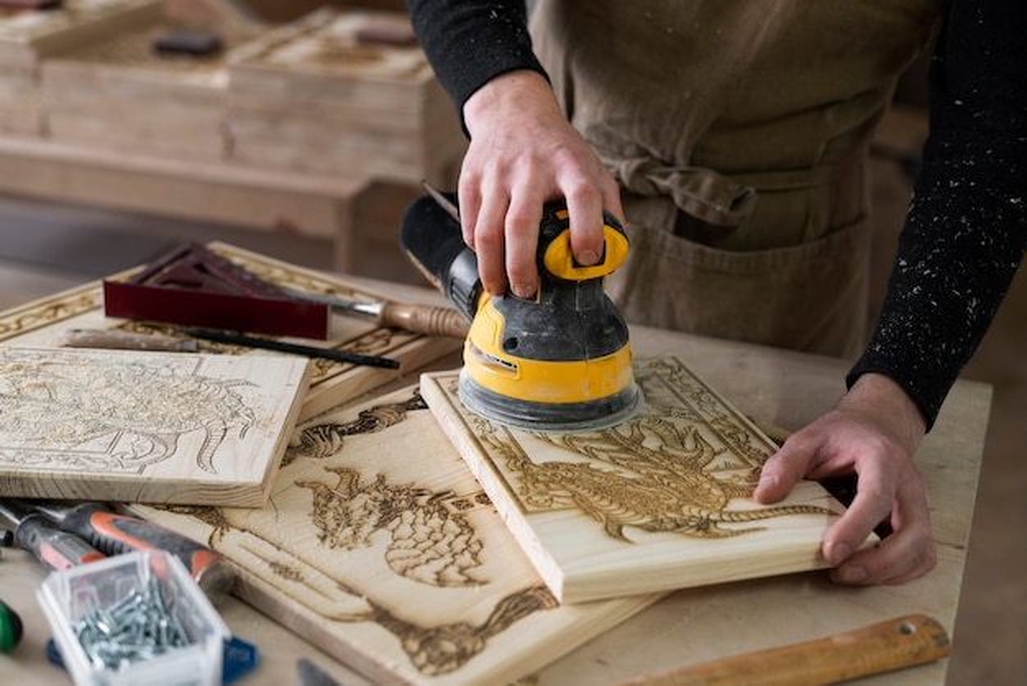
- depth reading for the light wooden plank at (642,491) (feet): 4.0
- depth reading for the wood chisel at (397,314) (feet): 4.9
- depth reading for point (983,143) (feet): 4.5
